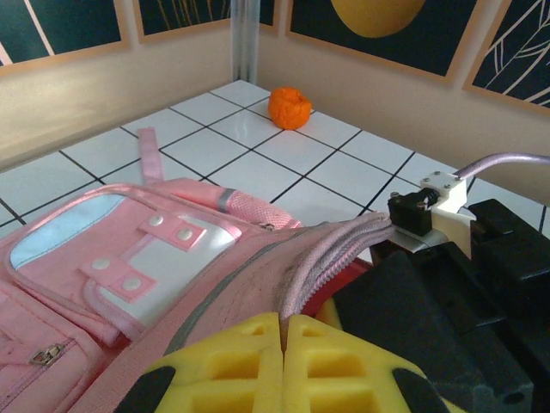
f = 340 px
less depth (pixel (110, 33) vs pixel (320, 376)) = Pixel (320, 376)
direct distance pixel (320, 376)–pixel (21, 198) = 0.47 m
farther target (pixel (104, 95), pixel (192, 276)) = Pixel (104, 95)
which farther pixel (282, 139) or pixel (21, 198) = Pixel (282, 139)
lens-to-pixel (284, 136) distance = 0.58 m
